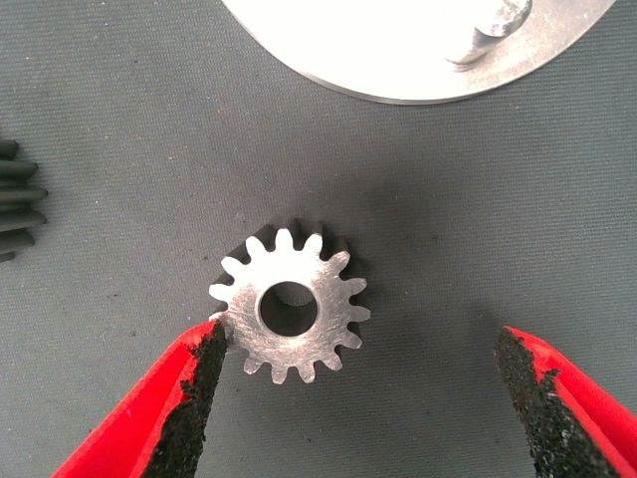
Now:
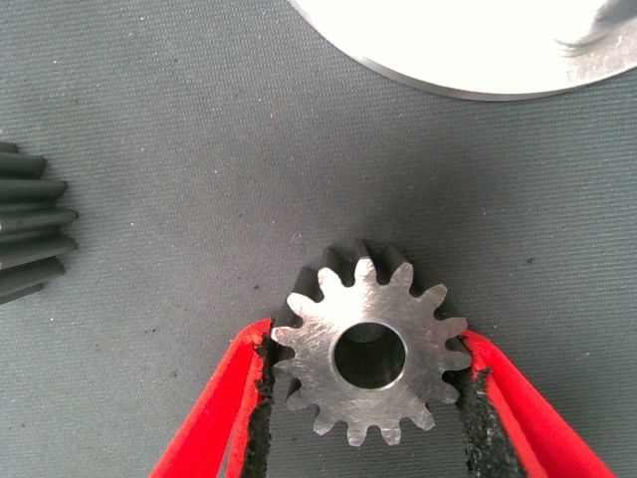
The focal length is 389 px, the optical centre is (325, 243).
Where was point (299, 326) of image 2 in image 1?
[231, 284]
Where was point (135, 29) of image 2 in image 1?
[100, 33]
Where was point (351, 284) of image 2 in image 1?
[273, 250]
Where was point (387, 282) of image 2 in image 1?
[301, 249]
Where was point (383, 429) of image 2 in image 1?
[300, 370]
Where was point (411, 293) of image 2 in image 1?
[321, 258]
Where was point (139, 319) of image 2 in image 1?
[102, 285]
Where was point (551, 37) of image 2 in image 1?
[443, 56]
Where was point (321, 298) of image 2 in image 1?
[249, 261]
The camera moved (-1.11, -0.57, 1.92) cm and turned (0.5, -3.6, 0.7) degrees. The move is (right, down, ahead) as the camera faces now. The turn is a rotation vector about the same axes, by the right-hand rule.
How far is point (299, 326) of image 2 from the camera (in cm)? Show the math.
Same point in image 1: (231, 284)
Lens distortion: small
With the camera's turn undone = (231, 284) rotated by (-0.5, 3.6, -0.7) degrees = (257, 288)
Disparity in x = 257 - 299 = -42 px
Pixels from centre = 257 - 325 = -68 px
Depth = (focal length * move right - pixels from centre * move ahead) / disparity = (389 * (-1.11) - (-68) * 1.92) / (-42) = (-431.79 - (-130.56)) / (-42) = -301.23 / (-42) = 7.2 cm
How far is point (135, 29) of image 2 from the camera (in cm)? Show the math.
Same point in image 1: (100, 33)
Lens distortion: small
With the camera's turn undone = (100, 33) rotated by (-0.5, 3.6, -0.7) degrees = (130, 47)
Disparity in y = 47 - 29 = 18 px
Pixels from centre = 47 - 243 = -196 px
Depth = (focal length * move down - pixels from centre * move ahead) / disparity = (389 * (-0.57) - (-196) * 1.92) / 18 = (-221.73 - (-376.32)) / 18 = 154.59 / 18 = 8.6 cm
